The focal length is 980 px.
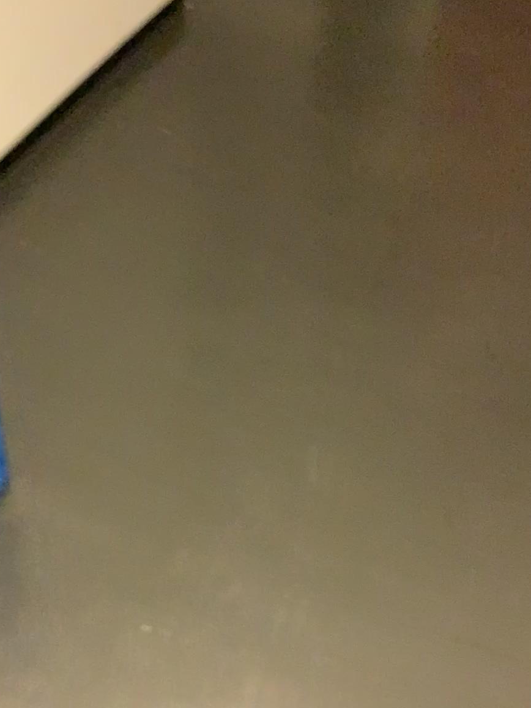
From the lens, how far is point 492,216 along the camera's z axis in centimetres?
249

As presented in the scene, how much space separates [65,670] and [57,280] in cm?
97

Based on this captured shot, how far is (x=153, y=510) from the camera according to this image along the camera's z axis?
1.68m

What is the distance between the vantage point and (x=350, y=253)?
2.32 m

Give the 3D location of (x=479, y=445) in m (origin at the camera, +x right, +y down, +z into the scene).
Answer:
(0.41, 0.18, 1.87)

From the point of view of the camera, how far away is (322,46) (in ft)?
10.3

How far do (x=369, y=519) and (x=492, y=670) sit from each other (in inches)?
13.2

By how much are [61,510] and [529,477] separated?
2.80 feet

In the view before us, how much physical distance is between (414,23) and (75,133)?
1.31 m

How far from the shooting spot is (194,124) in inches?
107

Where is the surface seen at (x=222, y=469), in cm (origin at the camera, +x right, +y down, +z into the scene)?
(-8, 21, 177)

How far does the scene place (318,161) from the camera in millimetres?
2616

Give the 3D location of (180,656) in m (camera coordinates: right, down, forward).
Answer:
(-0.13, 0.46, 1.47)

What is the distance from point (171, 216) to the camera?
237 cm

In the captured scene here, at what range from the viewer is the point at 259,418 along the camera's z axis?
73.8 inches

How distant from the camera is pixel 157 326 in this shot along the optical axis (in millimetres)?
2056
